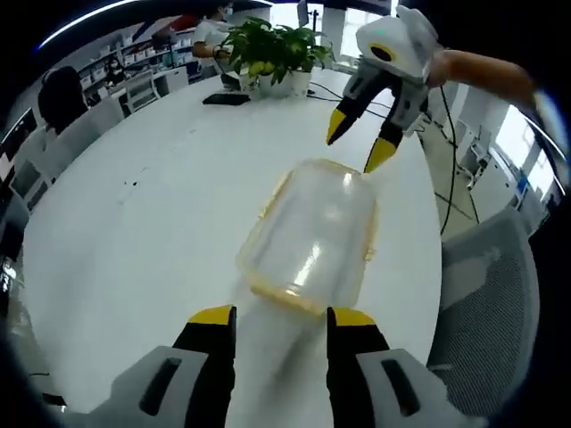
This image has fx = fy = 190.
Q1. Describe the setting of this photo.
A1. It's a bright indoor room like an office or lab, with a large white table, chairs, shelves and windows.

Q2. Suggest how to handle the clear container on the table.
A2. Grip it gently by its edges and keep it level, so the plastic doesn't bend or slip.

Q3. Report the depth value at the spot at pixel [306, 315]. Tell me briefly.
A3. Approximately 19.0 centimeters.

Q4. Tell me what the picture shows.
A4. A fisheye view shows two grippers with yellow-tipped fingers around a clear plastic container on a white table, with green potted plants and an office-like room behind.

Q5. Guess how far the white tabletop at [161, 204] is from the lens. Tell me briefly.
A5. 26.6 centimeters, roughly.

Q6. Report the point-to-point distance between the white tabletop at [161, 204] and the spot at pixel [161, 241]. Tell me briefly.
A6. Approximately 7.3 centimeters.

